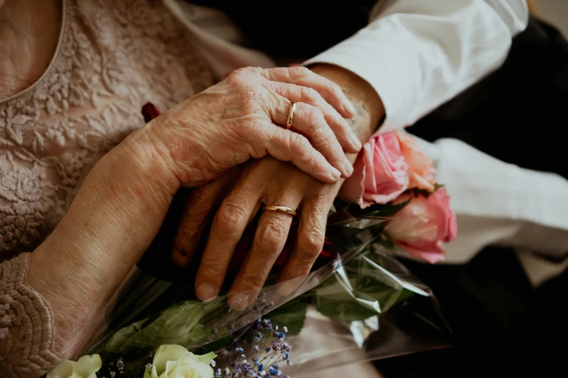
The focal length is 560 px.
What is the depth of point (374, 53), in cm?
45.6
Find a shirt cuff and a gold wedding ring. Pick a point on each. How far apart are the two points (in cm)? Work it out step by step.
Shirt cuff: pixel (381, 69), depth ~ 44.8 cm
Gold wedding ring: pixel (280, 209), depth ~ 36.6 cm
Difference across the image ~ 13.6 cm
Depth difference = 44.8 - 36.6 = 8.2 cm
Total distance = sqrt(difference across the image**2 + depth difference**2) = sqrt(13.6**2 + 8.2**2) = 15.9 cm
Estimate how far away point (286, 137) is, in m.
0.37
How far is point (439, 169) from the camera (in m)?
0.61
